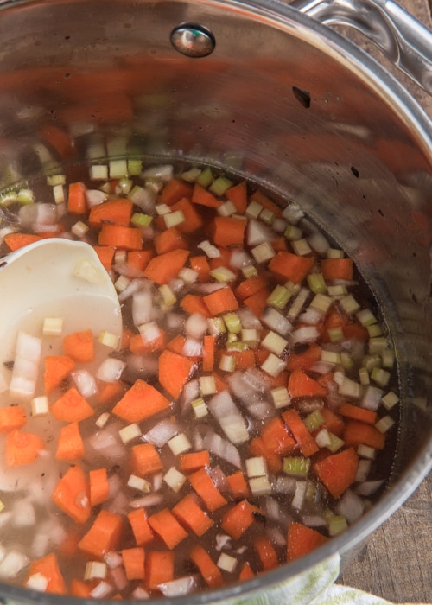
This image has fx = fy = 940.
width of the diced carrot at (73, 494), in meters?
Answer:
Just about 0.015 m.
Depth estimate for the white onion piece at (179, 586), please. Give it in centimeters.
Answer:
I'd say 36.6 cm.
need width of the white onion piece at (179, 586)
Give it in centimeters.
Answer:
It measures about 0.7 cm.
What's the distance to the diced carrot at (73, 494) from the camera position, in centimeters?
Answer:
I'd estimate 38.0 cm.
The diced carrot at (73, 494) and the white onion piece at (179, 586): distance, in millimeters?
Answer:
They're about 56 mm apart.
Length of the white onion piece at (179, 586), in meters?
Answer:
0.015 m end to end.
